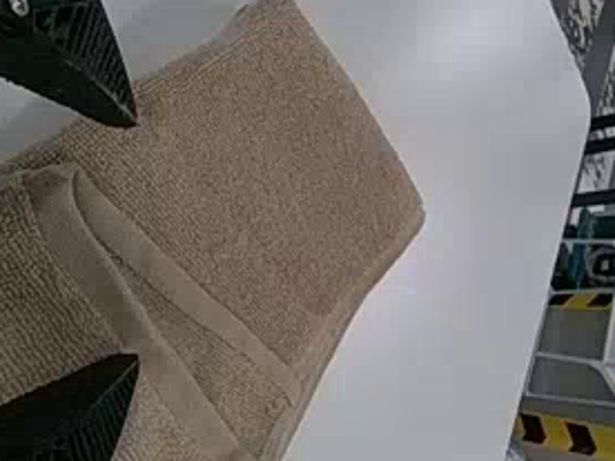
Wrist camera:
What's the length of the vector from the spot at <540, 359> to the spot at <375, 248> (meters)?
2.140
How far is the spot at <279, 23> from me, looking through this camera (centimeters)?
26.8
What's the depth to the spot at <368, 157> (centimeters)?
29.6
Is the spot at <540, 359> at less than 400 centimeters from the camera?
Yes
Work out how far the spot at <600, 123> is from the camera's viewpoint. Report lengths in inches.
70.3
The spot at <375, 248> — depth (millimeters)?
296
